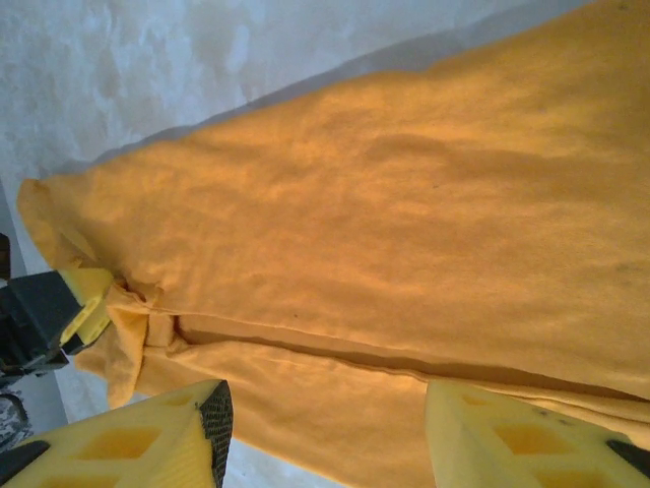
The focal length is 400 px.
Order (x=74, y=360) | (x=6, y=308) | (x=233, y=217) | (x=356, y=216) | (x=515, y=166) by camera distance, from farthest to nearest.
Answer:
(x=74, y=360), (x=6, y=308), (x=233, y=217), (x=356, y=216), (x=515, y=166)

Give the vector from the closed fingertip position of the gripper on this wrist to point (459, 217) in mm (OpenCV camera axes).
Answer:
(55, -48, 72)

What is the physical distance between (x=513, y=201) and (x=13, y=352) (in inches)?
13.47

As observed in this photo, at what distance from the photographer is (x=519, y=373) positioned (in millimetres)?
165

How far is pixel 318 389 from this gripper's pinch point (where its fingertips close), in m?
0.157

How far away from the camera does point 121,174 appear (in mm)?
330

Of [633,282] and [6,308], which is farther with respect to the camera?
[6,308]

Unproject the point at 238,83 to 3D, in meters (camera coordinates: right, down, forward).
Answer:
(-0.050, -0.094, 0.227)

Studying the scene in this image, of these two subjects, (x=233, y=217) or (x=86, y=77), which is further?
(x=86, y=77)

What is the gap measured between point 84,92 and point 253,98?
211 millimetres

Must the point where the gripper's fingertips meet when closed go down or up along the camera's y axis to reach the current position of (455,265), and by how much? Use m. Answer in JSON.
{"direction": "up", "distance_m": 0.028}

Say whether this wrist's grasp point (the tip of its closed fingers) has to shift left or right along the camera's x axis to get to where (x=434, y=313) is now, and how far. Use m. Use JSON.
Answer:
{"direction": "right", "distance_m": 0.049}

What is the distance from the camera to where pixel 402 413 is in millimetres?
207

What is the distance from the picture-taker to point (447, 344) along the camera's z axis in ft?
0.596

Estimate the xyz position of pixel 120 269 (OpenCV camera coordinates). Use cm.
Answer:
(-18.5, 1.9, 35.9)

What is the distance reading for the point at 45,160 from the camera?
0.429m

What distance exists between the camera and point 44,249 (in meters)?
0.430

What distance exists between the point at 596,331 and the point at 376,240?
0.095m

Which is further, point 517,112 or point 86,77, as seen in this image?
point 86,77

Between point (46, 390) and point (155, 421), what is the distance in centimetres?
72.8

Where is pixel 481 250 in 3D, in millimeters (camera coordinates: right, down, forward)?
(64, 1, 163)

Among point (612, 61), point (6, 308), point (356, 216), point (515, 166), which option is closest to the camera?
point (612, 61)

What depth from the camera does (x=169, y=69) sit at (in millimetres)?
263

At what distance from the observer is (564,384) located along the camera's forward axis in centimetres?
15.5

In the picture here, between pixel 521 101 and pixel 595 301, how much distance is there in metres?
0.076

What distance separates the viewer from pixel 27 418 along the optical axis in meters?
0.619

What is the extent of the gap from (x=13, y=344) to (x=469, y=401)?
0.335 metres
